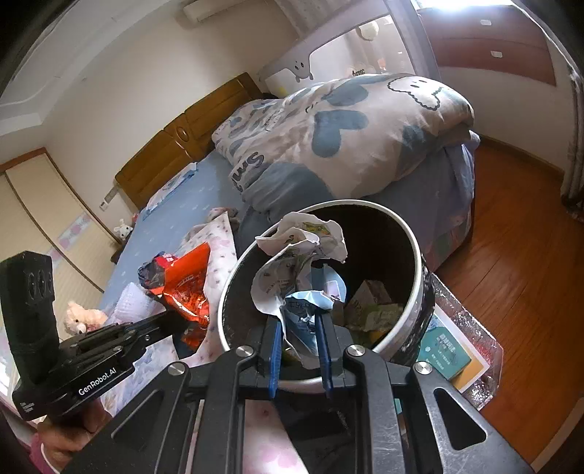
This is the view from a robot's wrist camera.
What distance separates pixel (451, 124) from the camera in meters? 0.321 m
Is pixel (429, 351) farther from the camera than pixel (196, 288), or is it the other way around? pixel (429, 351)
Compare pixel (144, 176) with pixel (285, 185): which one is closer to the camera? pixel (285, 185)
Along the viewing direction, how far away is pixel (364, 170) in meters? 0.331 m
In this picture, how far from the camera is pixel (407, 350) in meters? 0.140 m
